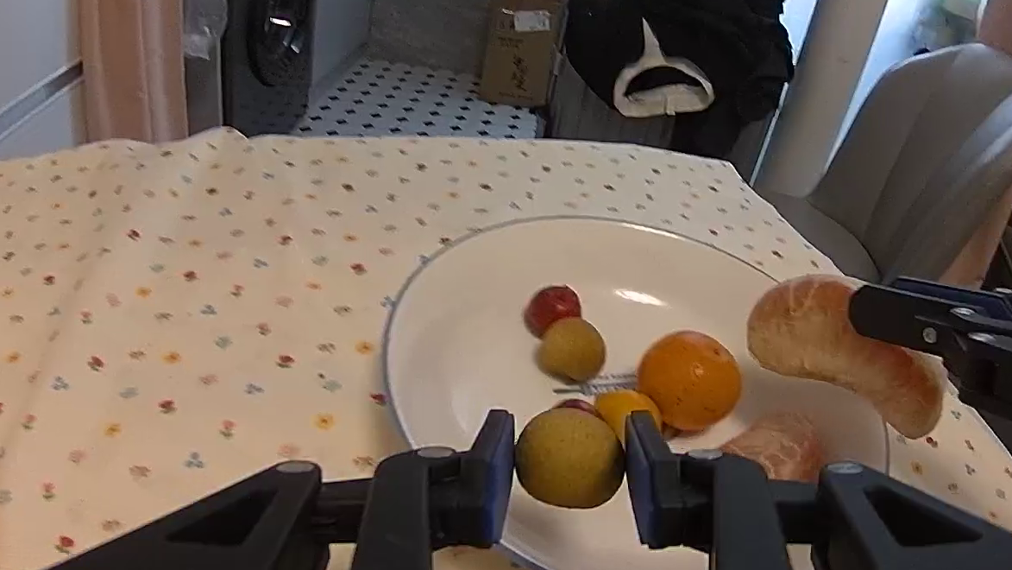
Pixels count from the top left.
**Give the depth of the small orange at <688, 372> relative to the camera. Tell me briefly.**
Depth: 249 mm.

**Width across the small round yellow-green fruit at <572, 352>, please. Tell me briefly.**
Just about 28 mm.

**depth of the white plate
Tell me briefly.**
It's about 260 mm away.

